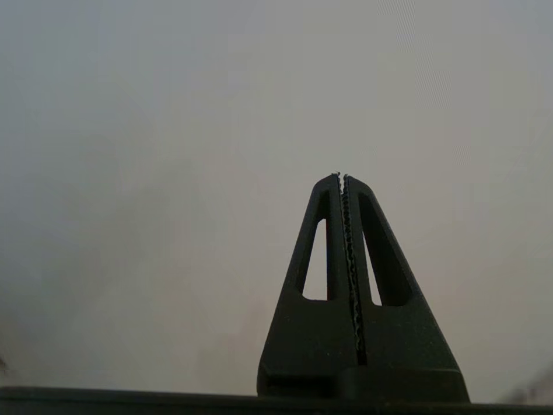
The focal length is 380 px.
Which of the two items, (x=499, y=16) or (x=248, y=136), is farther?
(x=248, y=136)

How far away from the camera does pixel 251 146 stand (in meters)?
0.316

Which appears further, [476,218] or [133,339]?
[133,339]

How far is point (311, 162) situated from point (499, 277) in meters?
0.234

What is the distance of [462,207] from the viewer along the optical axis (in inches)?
12.47

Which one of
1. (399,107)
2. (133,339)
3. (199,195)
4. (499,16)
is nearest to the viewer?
(499,16)

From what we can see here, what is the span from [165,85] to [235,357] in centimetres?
44.2

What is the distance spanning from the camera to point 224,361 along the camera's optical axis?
23.67 inches

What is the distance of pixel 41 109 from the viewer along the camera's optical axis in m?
0.331

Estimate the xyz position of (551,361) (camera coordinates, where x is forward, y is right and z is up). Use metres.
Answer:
(0.459, 0.360, -0.202)

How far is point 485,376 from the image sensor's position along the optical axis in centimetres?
51.2

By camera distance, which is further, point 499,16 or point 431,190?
point 431,190

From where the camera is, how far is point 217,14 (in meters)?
0.250

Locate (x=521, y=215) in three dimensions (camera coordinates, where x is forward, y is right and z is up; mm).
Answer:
(311, 214, -7)

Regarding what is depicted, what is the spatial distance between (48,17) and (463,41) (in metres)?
0.285

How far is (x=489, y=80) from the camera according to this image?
242 mm

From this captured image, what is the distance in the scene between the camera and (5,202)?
1.390 feet

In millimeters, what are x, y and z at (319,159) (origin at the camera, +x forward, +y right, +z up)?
(311, 36, 40)

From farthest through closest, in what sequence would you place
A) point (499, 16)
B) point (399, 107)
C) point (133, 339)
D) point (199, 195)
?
1. point (133, 339)
2. point (199, 195)
3. point (399, 107)
4. point (499, 16)

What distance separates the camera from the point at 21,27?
0.283 meters

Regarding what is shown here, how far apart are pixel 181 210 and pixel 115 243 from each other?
11.1 cm

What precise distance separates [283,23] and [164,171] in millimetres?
176

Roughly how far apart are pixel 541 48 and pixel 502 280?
0.789 feet
